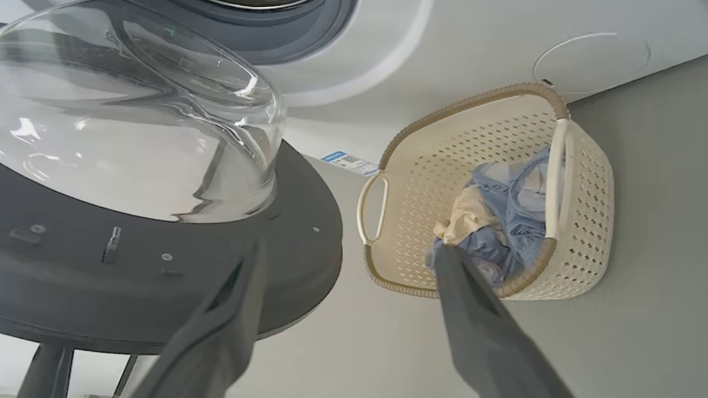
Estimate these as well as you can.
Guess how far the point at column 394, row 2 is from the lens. Roughly 0.411 m.
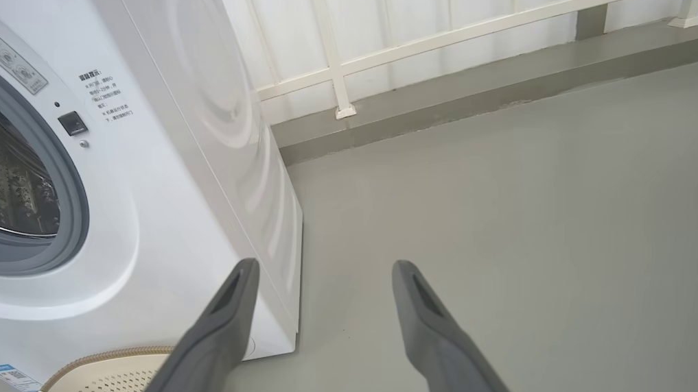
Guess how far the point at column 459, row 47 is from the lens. Roughly 1.216 m.
